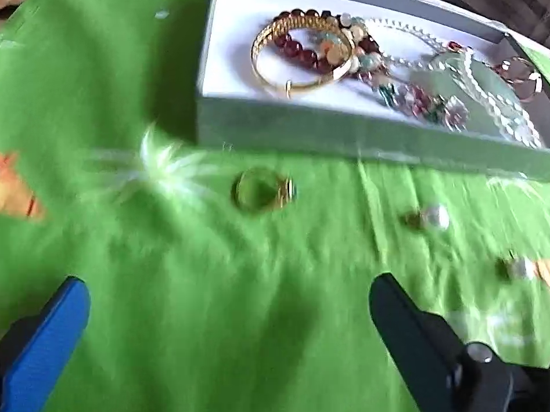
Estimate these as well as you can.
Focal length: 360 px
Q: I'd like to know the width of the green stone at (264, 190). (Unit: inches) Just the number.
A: 1.1
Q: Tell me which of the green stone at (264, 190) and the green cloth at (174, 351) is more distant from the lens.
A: green stone
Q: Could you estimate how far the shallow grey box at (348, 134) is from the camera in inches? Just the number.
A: 6.2
